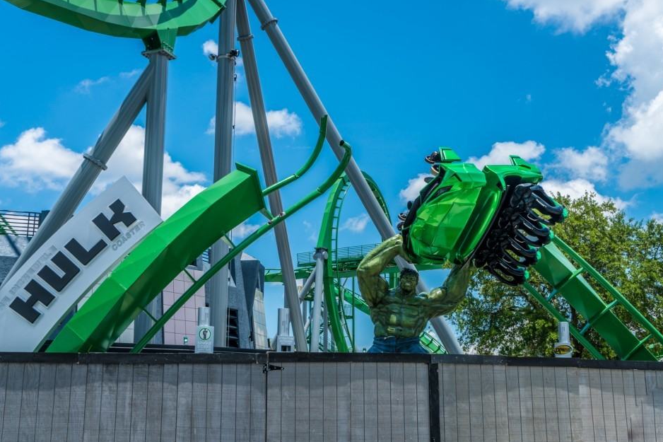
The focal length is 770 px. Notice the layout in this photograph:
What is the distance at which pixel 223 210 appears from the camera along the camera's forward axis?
977 cm

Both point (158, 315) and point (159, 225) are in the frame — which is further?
point (158, 315)

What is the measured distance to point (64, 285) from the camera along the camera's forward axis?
917 centimetres

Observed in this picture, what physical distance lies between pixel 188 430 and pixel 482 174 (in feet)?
16.3

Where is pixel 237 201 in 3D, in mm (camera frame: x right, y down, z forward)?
(-1197, -244, 9868)

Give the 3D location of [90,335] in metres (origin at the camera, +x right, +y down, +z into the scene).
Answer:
(-2.82, 1.34, 9.01)

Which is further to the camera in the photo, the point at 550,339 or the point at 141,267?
the point at 550,339

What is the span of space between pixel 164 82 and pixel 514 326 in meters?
15.1

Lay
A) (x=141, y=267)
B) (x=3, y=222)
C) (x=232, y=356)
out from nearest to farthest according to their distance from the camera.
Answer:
(x=232, y=356), (x=141, y=267), (x=3, y=222)

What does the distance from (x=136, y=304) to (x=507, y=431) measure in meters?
4.66

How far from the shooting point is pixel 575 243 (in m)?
25.2

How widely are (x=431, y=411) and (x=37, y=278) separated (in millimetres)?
4821

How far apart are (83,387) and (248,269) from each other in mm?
25134

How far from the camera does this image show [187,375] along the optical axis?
748 cm

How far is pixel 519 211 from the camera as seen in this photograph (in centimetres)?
1011

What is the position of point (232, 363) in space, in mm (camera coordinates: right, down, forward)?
(-964, 1379, 7497)

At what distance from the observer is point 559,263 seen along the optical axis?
47.2 ft

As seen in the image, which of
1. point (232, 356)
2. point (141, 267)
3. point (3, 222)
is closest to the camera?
point (232, 356)

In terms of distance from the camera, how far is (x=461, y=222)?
9.95 meters

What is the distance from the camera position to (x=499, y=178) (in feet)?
33.0

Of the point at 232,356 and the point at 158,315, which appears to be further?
the point at 158,315

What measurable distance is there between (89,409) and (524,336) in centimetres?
1922

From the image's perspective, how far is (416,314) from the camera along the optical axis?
10160mm
